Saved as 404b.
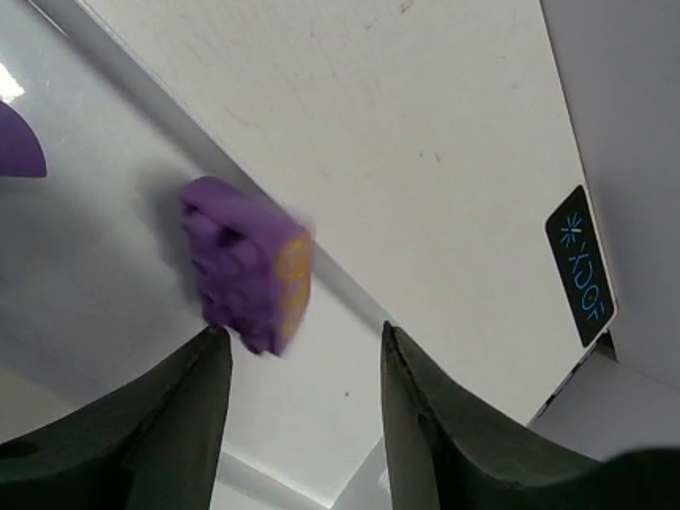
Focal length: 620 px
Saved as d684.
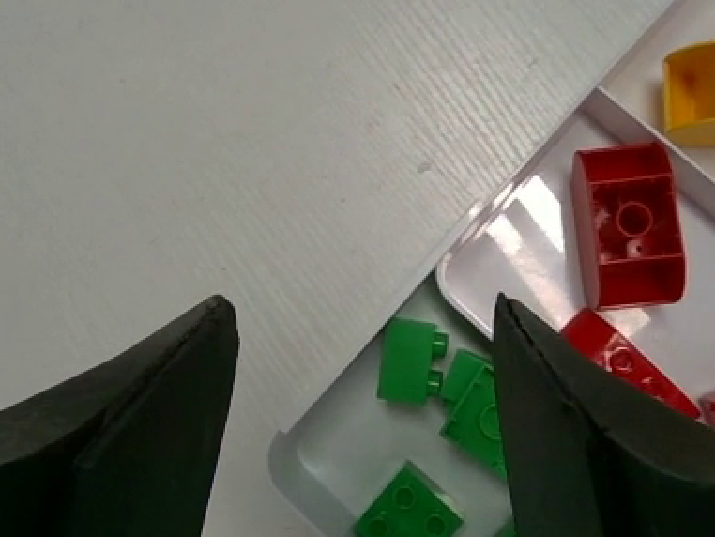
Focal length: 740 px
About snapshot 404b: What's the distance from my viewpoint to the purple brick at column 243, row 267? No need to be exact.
Its depth is about 173 mm.
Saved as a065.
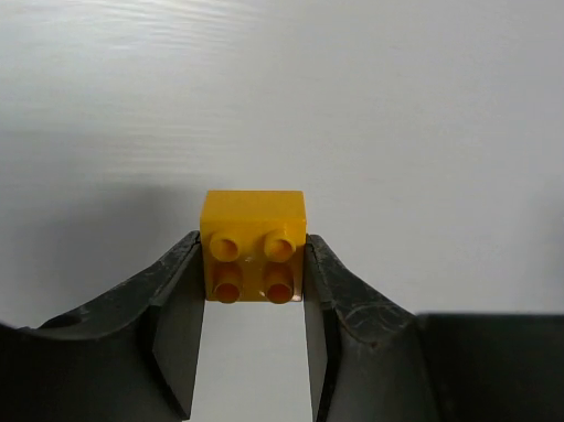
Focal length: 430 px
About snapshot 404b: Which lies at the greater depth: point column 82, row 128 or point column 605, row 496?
My answer is point column 82, row 128.
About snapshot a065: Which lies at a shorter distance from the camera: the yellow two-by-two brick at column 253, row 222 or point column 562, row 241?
The yellow two-by-two brick at column 253, row 222 is the nearer one.
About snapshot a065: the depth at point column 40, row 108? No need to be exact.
That's 183 mm.
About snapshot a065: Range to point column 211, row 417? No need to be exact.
About 279 mm from the camera.
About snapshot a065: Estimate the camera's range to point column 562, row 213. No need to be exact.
The camera is 397 mm from point column 562, row 213.
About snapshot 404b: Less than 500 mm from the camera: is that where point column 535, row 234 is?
Yes
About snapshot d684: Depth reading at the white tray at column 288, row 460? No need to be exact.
The white tray at column 288, row 460 sits about 313 mm away.
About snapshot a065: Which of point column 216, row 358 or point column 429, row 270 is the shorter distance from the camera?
Point column 216, row 358 is nearer.
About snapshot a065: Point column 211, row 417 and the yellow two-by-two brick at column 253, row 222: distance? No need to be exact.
About 201 mm, straight-line.
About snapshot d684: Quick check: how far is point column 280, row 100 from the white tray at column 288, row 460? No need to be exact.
Estimated: 161 mm.
